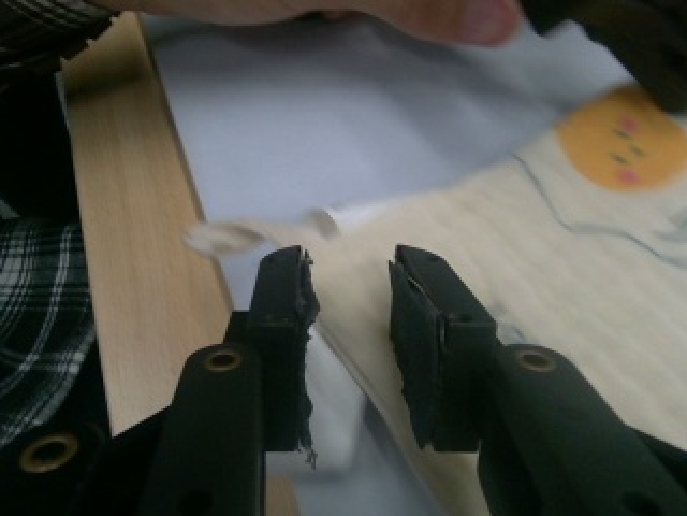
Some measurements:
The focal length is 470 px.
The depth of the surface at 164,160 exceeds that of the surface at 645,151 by 4.2 centimeters.
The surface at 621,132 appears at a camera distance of 13.8 centimeters.
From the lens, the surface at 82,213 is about 17.3 centimeters away.
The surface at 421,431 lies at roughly 8.0 centimeters from the camera.
